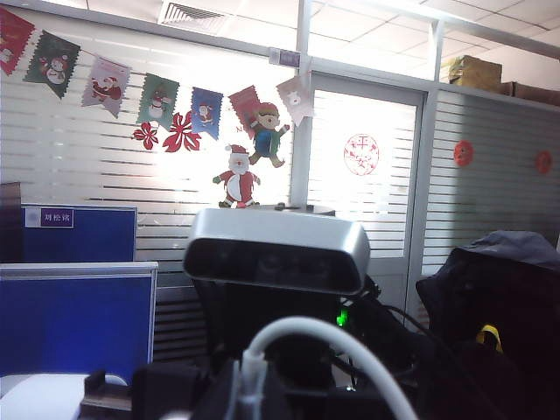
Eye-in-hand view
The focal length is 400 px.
Can you tell how far point column 320, row 41 is from the camera?
Point column 320, row 41 sits about 185 cm away.
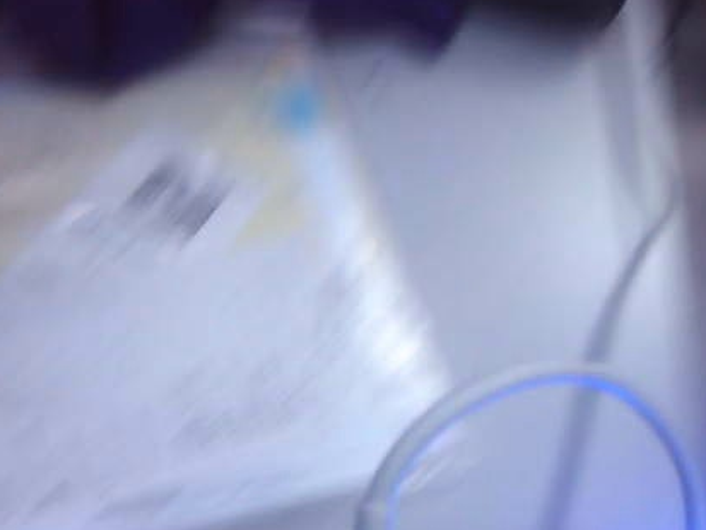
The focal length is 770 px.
Can you tell how far point column 81, row 395 is from the camera?
Point column 81, row 395 sits about 26 cm away.
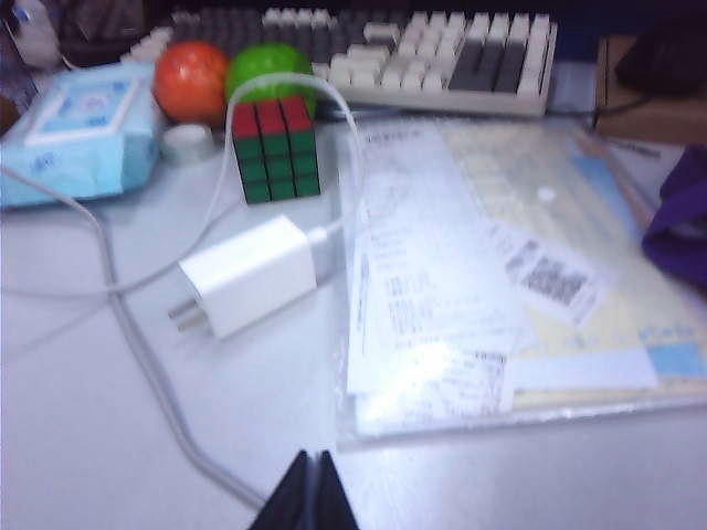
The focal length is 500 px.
Can you tell how far point column 43, row 129 is from the camera?
Point column 43, row 129 sits about 41 cm away.
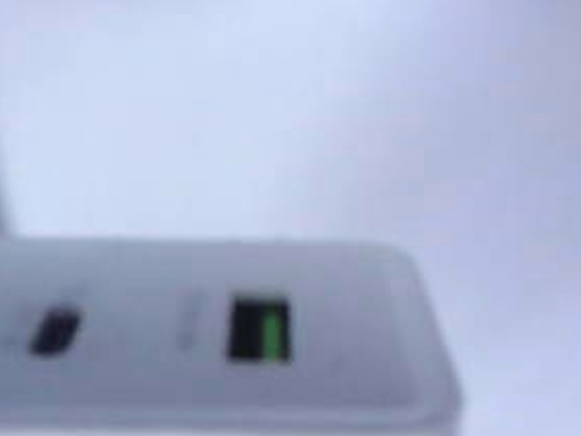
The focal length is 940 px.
Can you tell how far point column 29, row 36 is from the camera?
Point column 29, row 36 sits about 16 cm away.
